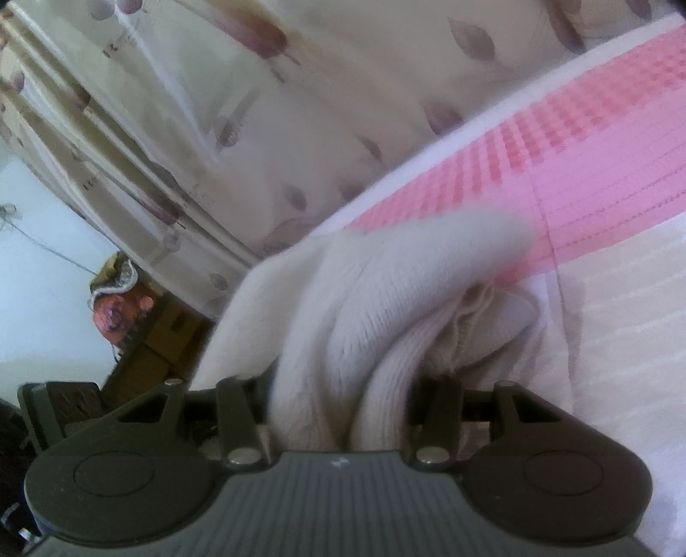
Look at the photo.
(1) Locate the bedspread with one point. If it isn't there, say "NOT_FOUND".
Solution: [600, 171]
